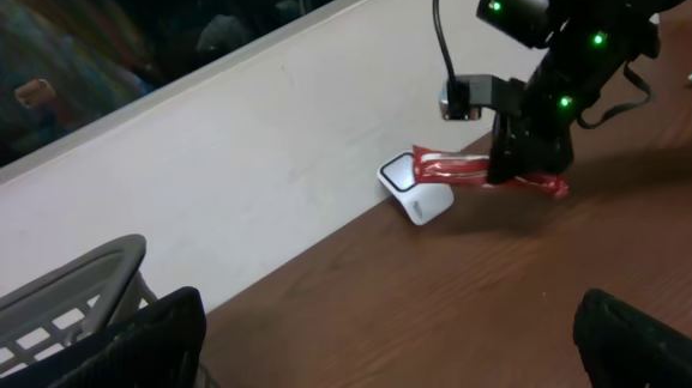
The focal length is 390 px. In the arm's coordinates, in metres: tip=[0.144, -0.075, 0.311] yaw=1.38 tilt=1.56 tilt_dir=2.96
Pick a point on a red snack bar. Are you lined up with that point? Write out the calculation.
Red snack bar: at (440, 167)
Where the gripper would land if it went straight down: below the picture
Error right in the picture: about 0.006 m
Error up in the picture: about 0.344 m
Picture right, in the arm's axes = (cos(yaw), sin(yaw)) = (cos(1.38), sin(1.38)) = (0.190, 0.982)
Picture up, in the arm's axes = (-sin(yaw), cos(yaw)) = (-0.982, 0.190)
Move = error right * picture right + error up * picture up = 0.006 * (0.190, 0.982) + 0.344 * (-0.982, 0.190) = (-0.337, 0.071) m
New position = tip + move = (0.144, -0.075) + (-0.337, 0.071) = (-0.193, -0.004) m
Length of the move = sqrt((-0.337)^2 + 0.071^2) = 0.344 m
Lined up (within 0.02 m)? 0.344 >= 0.02, so no
